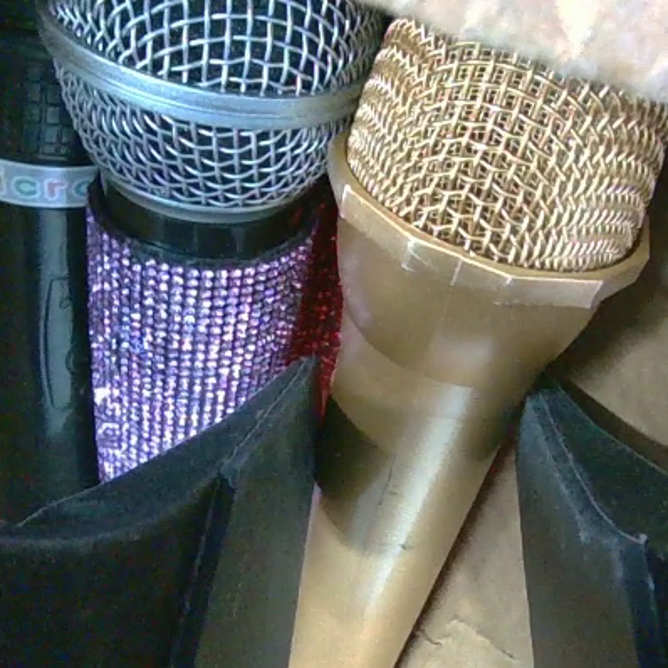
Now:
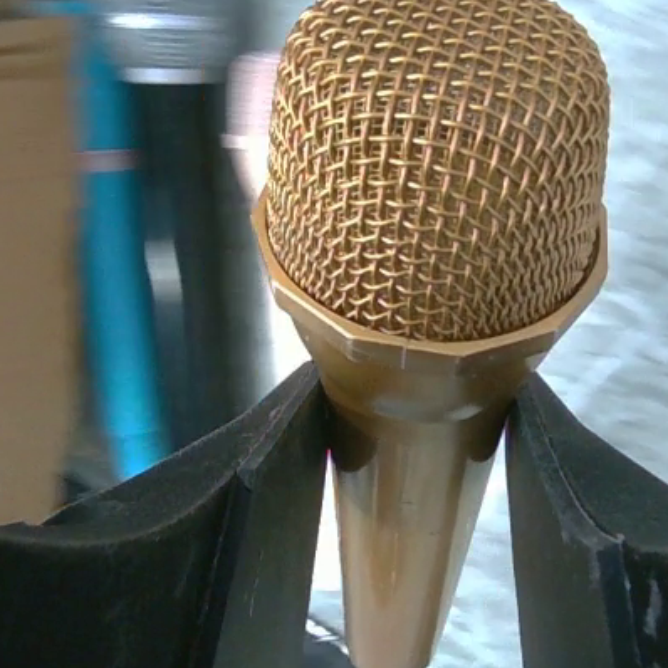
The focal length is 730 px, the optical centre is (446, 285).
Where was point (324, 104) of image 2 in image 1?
moved
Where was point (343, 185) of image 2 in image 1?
moved
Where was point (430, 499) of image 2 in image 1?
moved
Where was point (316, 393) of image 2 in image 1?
on the gripper
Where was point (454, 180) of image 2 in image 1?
moved
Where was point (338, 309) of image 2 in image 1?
moved
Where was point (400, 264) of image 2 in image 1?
moved
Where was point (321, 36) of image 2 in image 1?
moved
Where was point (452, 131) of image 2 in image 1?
moved
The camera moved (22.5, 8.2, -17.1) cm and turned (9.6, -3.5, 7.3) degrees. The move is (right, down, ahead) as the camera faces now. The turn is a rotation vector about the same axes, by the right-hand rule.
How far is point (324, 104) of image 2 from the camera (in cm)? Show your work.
Match in image 1: it moved, so can't triangulate
Depth by eye ~ 9.4 cm
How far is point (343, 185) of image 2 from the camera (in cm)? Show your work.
Match in image 1: it moved, so can't triangulate
Depth by eye ~ 9.4 cm
